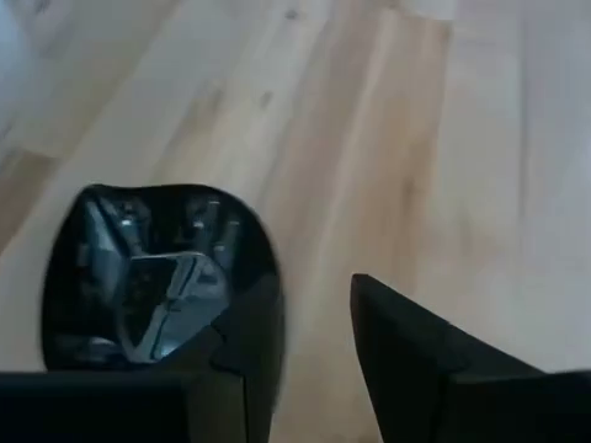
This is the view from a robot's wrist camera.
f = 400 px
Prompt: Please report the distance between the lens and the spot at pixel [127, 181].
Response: 19.1 cm

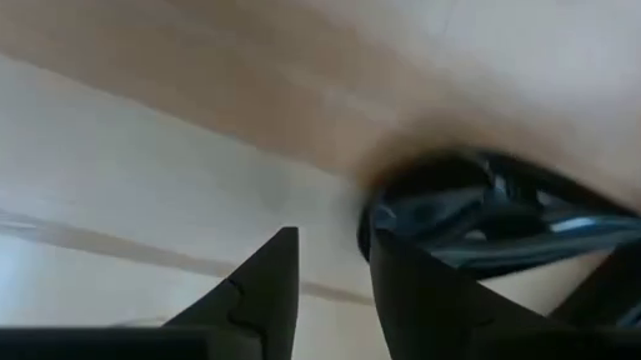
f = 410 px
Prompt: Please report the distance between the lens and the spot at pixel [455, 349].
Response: 6.3 cm

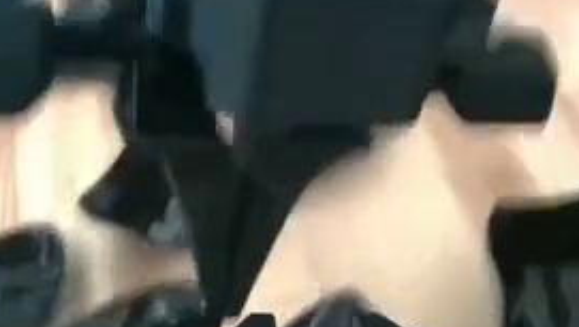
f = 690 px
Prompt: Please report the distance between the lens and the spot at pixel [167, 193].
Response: 45.1 cm

